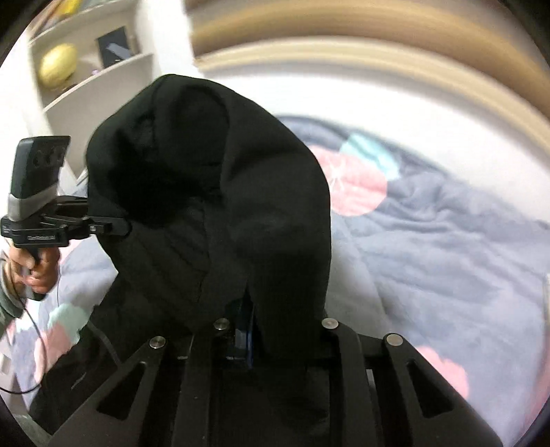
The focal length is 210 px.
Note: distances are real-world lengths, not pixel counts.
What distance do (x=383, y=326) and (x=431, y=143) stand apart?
42.5 cm

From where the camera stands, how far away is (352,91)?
0.42 metres

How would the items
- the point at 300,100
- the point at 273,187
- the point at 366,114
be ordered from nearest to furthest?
the point at 273,187 < the point at 366,114 < the point at 300,100

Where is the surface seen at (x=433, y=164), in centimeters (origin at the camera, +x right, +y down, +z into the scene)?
(37.8, -14.3, 39.6)

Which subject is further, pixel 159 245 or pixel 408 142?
pixel 408 142

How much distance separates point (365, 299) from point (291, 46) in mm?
546

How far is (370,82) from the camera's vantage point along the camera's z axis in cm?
37.3

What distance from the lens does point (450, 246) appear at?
28.2cm

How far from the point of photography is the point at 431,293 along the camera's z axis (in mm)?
249

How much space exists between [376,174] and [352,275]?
0.776 feet

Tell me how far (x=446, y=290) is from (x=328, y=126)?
464 mm

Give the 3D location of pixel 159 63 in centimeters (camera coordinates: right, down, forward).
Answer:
(-51.7, -72.1, 65.2)

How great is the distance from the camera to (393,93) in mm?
360

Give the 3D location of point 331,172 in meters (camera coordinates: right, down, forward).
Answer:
(0.120, -0.108, 0.434)

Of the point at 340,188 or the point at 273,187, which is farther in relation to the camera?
the point at 340,188

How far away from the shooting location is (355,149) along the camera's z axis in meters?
0.46

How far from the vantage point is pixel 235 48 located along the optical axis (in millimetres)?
448

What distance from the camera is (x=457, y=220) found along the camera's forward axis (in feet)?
0.99

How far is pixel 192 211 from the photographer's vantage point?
8.83 inches

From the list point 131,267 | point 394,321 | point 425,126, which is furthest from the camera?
point 425,126

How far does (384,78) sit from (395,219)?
0.32m

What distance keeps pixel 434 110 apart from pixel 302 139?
33.8cm

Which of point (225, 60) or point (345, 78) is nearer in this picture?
point (345, 78)
